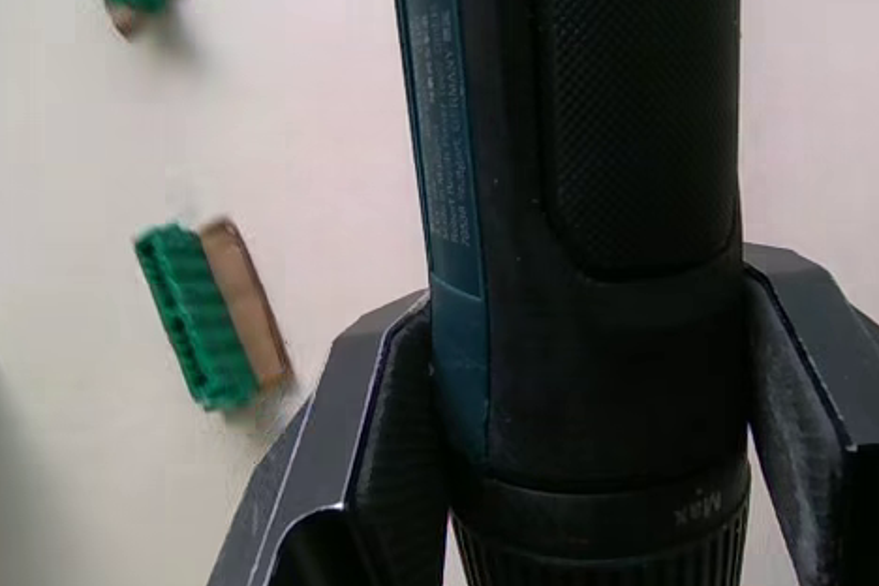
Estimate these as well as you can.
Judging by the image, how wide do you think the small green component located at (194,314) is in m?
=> 0.016 m
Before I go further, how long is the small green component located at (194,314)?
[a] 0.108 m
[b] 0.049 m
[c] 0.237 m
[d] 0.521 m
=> b
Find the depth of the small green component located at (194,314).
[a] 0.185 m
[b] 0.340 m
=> a
